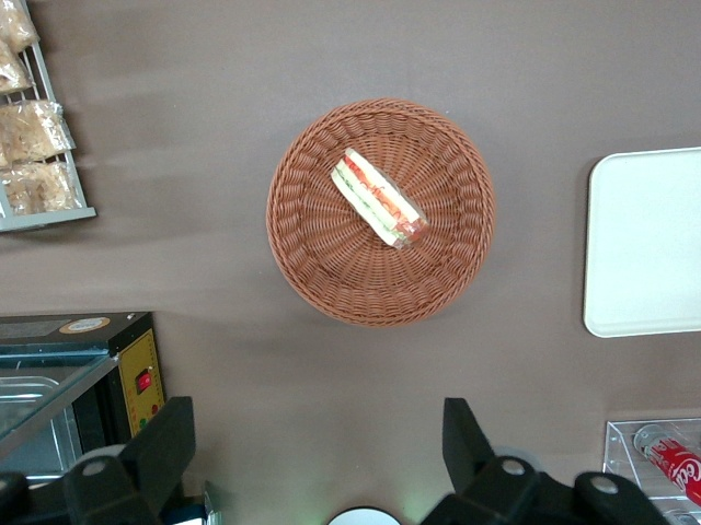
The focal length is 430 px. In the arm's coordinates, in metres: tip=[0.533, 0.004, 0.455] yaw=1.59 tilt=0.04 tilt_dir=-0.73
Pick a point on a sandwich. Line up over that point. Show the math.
Sandwich: pixel (378, 199)
Where the gripper would land: (351, 244)
Gap right in the picture ≈ 0.034 m
Gap up in the picture ≈ 0.065 m
Picture right, in the arm's axes = (cos(yaw), sin(yaw)) = (cos(1.59), sin(1.59)) = (-0.019, 1.000)
Picture up, in the arm's axes = (-sin(yaw), cos(yaw)) = (-1.000, -0.019)
Move = gap right × picture right + gap up × picture up = 0.034 × (-0.019, 1.000) + 0.065 × (-1.000, -0.019) = (-0.066, 0.033) m
New position = tip + move = (0.533, 0.004) + (-0.066, 0.033) = (0.467, 0.037) m
Length of the move = √((-0.066)² + 0.033²) = 0.074 m
Lined up before the move (within 0.02 m)? 0.074 ≥ 0.02, so no
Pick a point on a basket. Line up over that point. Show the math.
Basket: pixel (329, 275)
Where the gripper would land: (351, 244)
Gap right in the picture ≈ -0.033 m
Gap up in the picture ≈ -0.043 m
Picture right, in the arm's axes = (cos(yaw), sin(yaw)) = (cos(1.59), sin(1.59)) = (-0.019, 1.000)
Picture up, in the arm's axes = (-sin(yaw), cos(yaw)) = (-1.000, -0.019)
Move = gap right × picture right + gap up × picture up = -0.033 × (-0.019, 1.000) + (-0.043) × (-1.000, -0.019) = (0.044, -0.032) m
New position = tip + move = (0.533, 0.004) + (0.044, -0.032) = (0.577, -0.028) m
Length of the move = √(0.044² + (-0.032)²) = 0.054 m
Lined up before the move (within 0.02 m)? 0.054 ≥ 0.02, so no
